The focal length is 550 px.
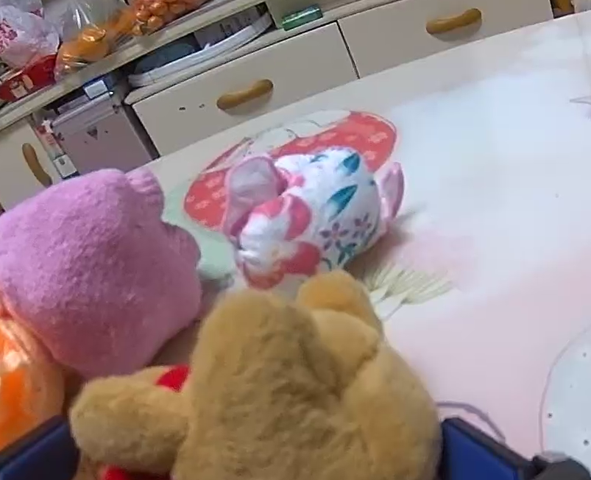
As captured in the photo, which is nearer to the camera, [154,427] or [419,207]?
[154,427]

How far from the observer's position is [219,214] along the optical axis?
30.8 centimetres

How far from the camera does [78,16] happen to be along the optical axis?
1.108 metres

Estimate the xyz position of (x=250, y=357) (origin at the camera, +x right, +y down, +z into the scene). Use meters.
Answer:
(-0.008, 0.020, 0.093)

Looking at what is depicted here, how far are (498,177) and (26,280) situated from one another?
202mm

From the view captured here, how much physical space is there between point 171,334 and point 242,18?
3.638ft

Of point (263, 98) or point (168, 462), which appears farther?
point (263, 98)

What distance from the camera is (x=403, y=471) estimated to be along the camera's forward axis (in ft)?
0.317

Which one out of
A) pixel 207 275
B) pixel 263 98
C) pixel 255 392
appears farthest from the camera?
pixel 263 98

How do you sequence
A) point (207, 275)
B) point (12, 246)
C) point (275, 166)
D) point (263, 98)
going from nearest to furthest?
point (12, 246) < point (275, 166) < point (207, 275) < point (263, 98)

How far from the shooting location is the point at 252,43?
117.5 cm

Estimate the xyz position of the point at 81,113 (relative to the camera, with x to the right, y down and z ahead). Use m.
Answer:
(-0.504, -0.310, 1.213)

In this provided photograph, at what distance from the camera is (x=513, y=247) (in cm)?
20.1

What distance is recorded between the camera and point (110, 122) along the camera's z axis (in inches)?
48.35

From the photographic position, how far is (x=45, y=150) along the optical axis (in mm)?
1290

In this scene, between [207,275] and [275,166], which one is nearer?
[275,166]

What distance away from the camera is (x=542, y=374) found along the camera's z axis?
0.153 m

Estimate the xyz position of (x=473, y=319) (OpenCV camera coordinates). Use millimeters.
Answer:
(62, 27, 181)

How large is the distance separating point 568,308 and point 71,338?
17.3 centimetres

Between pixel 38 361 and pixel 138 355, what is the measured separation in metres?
0.044

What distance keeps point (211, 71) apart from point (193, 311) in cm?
104.4

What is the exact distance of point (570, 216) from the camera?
20.2cm

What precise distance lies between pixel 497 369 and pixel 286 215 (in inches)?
3.63
